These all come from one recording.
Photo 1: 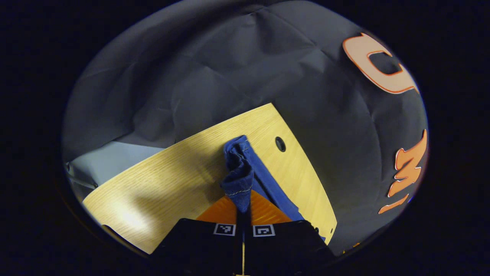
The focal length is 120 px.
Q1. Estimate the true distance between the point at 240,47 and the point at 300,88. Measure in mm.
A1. 255 mm

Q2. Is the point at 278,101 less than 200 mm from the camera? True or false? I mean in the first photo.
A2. false

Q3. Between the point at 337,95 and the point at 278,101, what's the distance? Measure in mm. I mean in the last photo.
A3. 220 mm

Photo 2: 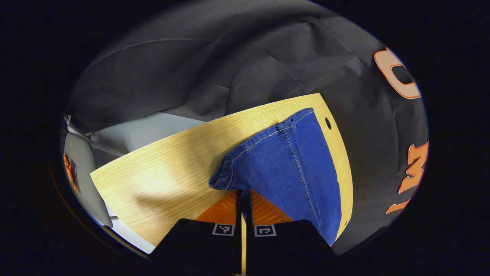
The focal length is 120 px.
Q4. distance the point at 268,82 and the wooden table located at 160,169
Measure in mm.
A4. 700 mm

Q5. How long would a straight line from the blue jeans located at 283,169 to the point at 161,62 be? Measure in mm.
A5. 591 mm

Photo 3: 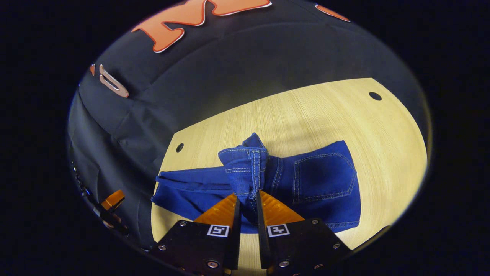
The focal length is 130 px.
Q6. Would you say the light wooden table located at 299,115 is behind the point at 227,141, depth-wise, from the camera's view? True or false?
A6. false

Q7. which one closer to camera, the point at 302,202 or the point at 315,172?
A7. the point at 302,202

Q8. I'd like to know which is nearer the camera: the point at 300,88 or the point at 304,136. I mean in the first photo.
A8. the point at 300,88

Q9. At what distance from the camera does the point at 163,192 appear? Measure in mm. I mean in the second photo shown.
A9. 107 mm

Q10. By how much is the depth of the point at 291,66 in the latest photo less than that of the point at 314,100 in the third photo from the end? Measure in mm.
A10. 70 mm

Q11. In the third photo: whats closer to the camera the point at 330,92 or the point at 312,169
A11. the point at 312,169

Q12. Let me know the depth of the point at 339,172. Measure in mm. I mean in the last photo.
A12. 154 mm

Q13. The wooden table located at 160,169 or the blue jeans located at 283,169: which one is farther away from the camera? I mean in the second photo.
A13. the blue jeans

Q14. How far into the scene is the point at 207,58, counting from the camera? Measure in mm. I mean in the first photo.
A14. 328 mm

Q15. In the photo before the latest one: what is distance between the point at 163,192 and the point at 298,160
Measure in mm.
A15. 242 mm

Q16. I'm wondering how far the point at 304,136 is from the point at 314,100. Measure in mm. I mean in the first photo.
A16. 173 mm

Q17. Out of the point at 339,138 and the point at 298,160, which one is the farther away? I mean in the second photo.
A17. the point at 339,138

